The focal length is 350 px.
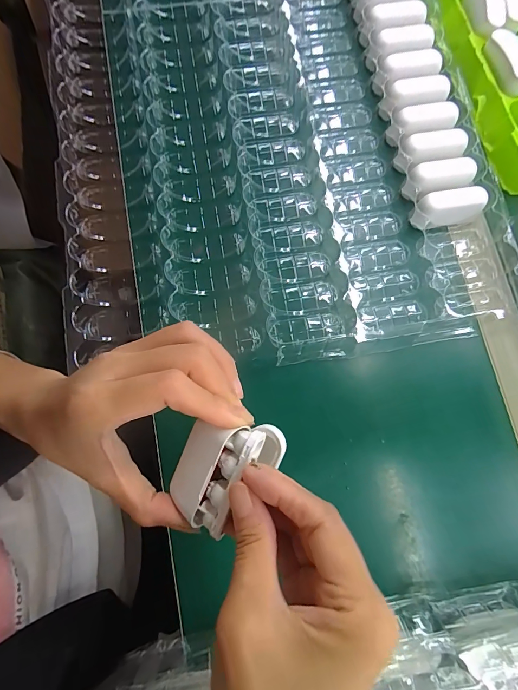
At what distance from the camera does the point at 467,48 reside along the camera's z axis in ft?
1.21

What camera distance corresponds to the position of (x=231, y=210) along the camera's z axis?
33.4 centimetres

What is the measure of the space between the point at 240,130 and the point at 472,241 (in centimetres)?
24.4

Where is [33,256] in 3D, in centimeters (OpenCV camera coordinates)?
(-56.2, -21.6, 89.3)

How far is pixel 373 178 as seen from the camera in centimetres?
34.7

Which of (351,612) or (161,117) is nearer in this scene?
(351,612)

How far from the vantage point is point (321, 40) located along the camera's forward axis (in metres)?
0.39

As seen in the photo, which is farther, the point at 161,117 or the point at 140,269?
the point at 161,117

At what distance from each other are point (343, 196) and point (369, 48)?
0.15m

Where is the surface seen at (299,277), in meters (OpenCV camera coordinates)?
(0.038, -0.060, 0.319)

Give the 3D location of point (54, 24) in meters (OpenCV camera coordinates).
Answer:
(-0.191, -0.300, 0.349)

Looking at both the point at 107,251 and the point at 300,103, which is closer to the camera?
the point at 107,251

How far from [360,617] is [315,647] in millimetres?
20

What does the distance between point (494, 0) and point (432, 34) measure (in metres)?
0.06

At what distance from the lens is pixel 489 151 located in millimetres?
359

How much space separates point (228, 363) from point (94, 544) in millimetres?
257

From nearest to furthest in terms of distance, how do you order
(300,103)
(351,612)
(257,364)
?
(351,612) → (257,364) → (300,103)

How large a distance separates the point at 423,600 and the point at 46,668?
0.25 m

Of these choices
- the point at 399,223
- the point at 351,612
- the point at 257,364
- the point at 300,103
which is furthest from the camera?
the point at 300,103

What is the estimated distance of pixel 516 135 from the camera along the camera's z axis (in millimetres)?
336

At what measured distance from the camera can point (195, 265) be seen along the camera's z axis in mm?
319

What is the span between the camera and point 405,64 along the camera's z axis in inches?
13.88

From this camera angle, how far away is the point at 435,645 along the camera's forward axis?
220mm
